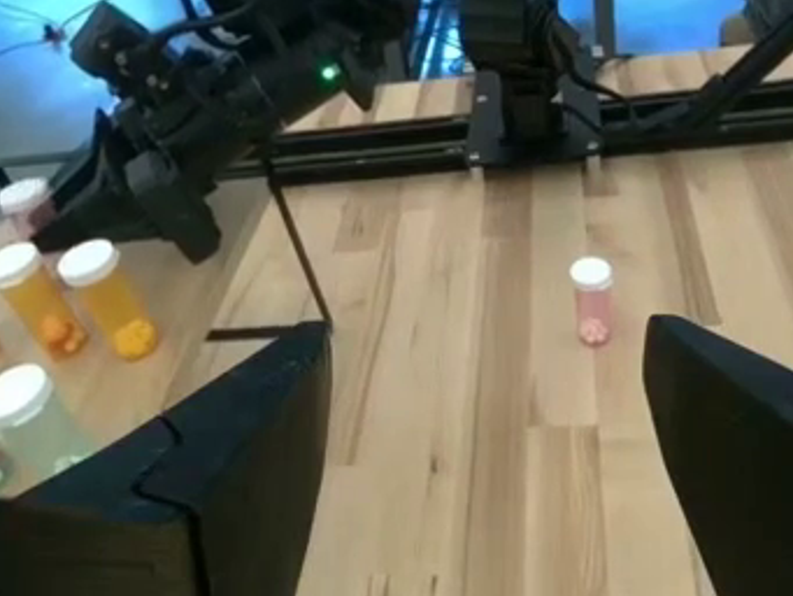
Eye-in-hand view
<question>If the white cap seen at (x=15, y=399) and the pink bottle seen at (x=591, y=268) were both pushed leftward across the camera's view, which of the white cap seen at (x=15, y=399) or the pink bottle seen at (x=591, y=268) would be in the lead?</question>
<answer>The white cap</answer>
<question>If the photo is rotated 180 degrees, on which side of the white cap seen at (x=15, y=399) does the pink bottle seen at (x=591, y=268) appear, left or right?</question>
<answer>Left</answer>
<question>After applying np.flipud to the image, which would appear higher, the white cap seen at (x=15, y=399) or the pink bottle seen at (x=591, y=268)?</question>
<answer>The white cap</answer>
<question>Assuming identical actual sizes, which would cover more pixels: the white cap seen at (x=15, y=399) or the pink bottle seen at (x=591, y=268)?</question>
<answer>The white cap</answer>
